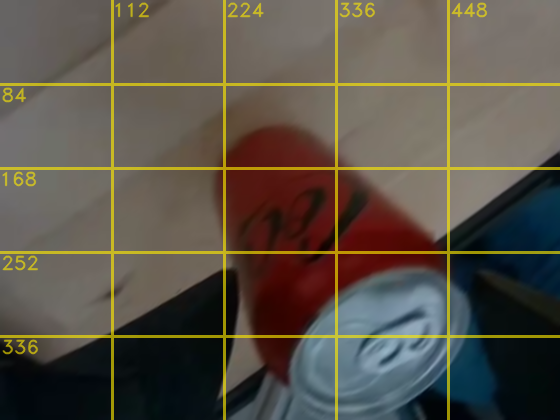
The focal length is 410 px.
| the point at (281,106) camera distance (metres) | 0.216 |
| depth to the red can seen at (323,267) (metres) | 0.121 |
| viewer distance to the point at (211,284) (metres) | 0.094 |
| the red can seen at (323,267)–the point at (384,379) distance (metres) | 0.047 |
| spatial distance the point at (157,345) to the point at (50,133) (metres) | 0.166 |
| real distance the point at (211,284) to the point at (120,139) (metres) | 0.137 |
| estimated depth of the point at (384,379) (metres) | 0.134 |
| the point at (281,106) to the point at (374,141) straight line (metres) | 0.060 |
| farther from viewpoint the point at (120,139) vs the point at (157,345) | point at (120,139) |
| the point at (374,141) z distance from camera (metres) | 0.238 |
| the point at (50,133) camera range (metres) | 0.198 |
